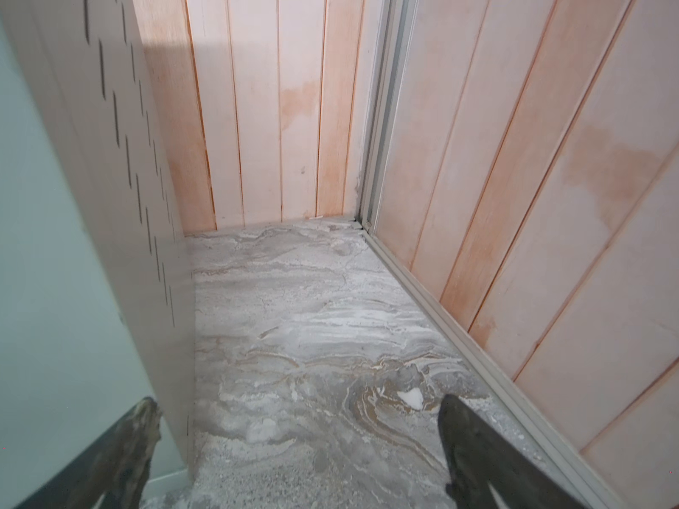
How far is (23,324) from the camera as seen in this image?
0.285 feet

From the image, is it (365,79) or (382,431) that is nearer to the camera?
(382,431)

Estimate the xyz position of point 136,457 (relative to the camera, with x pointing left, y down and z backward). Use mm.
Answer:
(57, 53, -73)

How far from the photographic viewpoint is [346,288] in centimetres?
36.9

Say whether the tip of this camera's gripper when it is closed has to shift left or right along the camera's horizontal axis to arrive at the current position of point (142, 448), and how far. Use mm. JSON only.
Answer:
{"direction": "left", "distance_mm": 41}

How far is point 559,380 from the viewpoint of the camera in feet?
1.01

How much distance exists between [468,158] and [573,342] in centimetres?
20.6

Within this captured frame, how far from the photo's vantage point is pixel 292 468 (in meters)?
0.20

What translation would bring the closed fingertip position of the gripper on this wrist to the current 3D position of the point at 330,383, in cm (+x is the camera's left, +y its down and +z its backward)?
(-0.5, 6.0, -16.7)

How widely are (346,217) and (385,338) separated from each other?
12.10 inches

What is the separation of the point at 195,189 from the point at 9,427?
0.38 m

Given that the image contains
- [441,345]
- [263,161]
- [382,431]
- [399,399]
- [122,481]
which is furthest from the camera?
[263,161]

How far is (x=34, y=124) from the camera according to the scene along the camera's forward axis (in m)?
0.06

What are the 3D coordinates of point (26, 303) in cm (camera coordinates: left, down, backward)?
(10.9, 1.6, -8.4)

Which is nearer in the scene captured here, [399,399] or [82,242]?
[82,242]

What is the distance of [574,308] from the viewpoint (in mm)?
292

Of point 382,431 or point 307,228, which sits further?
point 307,228

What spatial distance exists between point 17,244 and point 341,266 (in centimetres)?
34.6

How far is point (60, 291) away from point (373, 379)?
243 millimetres

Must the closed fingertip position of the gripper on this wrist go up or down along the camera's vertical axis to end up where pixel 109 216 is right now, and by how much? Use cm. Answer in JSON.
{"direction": "up", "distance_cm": 6.3}

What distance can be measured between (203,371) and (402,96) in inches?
17.59

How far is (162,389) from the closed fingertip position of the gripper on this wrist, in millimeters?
97

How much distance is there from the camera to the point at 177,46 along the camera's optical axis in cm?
34.3

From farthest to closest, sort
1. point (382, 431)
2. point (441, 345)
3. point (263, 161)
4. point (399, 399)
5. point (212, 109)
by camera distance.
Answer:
point (263, 161)
point (212, 109)
point (441, 345)
point (399, 399)
point (382, 431)

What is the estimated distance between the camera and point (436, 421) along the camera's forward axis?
249 mm

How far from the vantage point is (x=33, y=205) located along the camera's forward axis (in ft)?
0.23

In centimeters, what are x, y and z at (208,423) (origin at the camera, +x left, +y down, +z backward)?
(10.5, 12.7, -21.6)
